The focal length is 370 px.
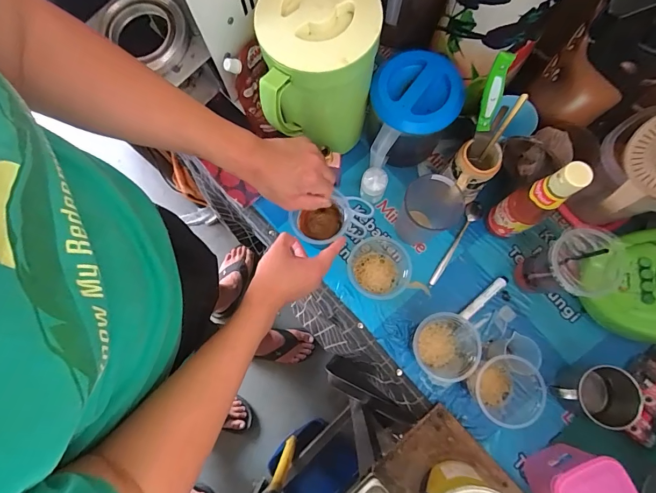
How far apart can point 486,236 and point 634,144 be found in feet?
0.772

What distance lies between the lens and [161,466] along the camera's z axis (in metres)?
0.295

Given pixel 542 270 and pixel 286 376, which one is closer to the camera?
pixel 542 270

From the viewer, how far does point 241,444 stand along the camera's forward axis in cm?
126.9

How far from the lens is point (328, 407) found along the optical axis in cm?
121.1

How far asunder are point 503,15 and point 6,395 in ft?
1.975

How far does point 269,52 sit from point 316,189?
173 mm

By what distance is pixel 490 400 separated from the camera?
1.774 feet

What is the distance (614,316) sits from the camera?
55.5 cm

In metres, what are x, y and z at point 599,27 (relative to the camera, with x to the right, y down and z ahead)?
(0.281, -0.227, 0.380)

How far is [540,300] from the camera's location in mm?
616

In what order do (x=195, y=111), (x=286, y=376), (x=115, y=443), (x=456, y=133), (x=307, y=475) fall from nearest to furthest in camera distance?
(x=115, y=443), (x=195, y=111), (x=456, y=133), (x=307, y=475), (x=286, y=376)

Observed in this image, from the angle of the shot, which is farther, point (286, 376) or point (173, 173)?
point (286, 376)

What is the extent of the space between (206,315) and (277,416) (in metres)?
0.897

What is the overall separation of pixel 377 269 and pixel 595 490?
393 mm

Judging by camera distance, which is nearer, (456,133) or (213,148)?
(213,148)

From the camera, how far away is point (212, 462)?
1298mm

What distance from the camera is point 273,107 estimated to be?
0.478m

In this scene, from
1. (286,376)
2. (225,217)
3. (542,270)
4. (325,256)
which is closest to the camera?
(325,256)

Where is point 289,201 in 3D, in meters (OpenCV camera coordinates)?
(-0.050, -0.059, 0.474)

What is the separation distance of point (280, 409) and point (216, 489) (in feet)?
1.201

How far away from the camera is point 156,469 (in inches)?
11.57

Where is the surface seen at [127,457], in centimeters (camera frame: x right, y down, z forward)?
(-16.5, 17.4, 30.2)
